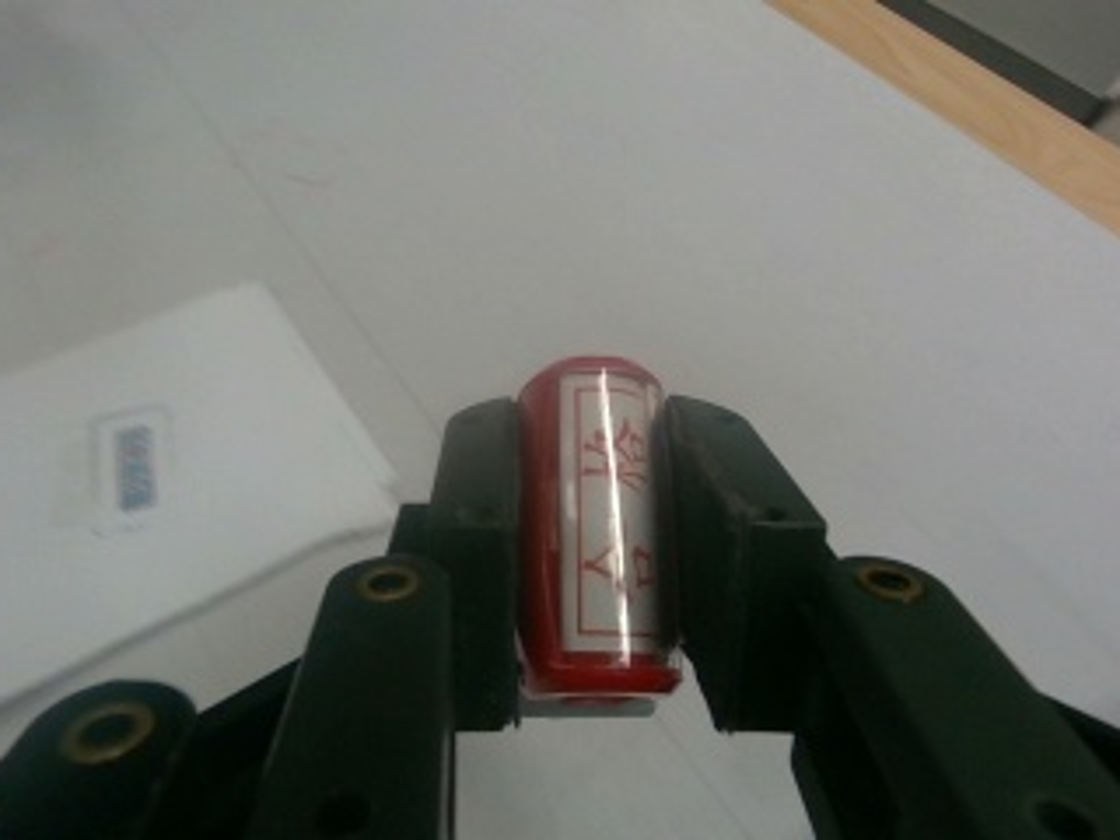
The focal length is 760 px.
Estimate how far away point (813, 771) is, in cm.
7.3
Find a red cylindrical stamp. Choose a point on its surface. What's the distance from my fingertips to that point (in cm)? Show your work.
Where the fingertips would meet: at (583, 463), depth ≈ 11.2 cm
Red cylindrical stamp: at (593, 610), depth ≈ 8.7 cm
Ahead = object depth − fingertip depth = 8.7 − 11.2 = -2.5 cm
Right of the fingertips ≈ -0.1 cm
Down from the fingertips ≈ 1.5 cm
Straight-line distance = √(ahead² + right² + down²) = √((-2.5)² + (-0.1)² + 1.5²) = 2.9 cm
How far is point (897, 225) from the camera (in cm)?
32.1
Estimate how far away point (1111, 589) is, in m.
0.236
